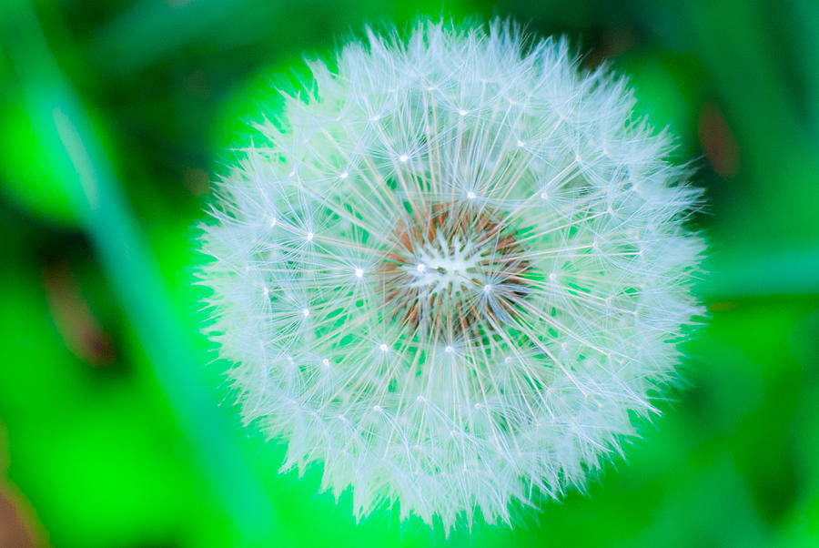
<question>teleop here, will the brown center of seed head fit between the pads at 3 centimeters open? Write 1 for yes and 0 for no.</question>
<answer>1</answer>
